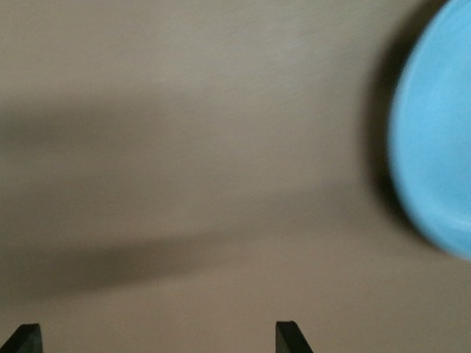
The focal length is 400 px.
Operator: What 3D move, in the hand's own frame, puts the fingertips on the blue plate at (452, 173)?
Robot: 19.2 centimeters right, 5.4 centimeters up, 10.7 centimeters forward.
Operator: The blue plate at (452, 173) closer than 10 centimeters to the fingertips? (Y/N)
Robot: N.
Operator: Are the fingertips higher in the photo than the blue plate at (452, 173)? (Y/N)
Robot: N.
